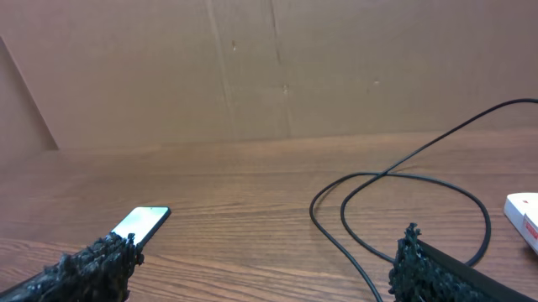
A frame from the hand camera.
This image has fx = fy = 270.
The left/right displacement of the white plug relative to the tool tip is 29 cm right.
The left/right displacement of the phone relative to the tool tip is 20 cm left.
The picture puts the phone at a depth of 44 cm.
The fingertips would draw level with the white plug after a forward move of 19 cm.
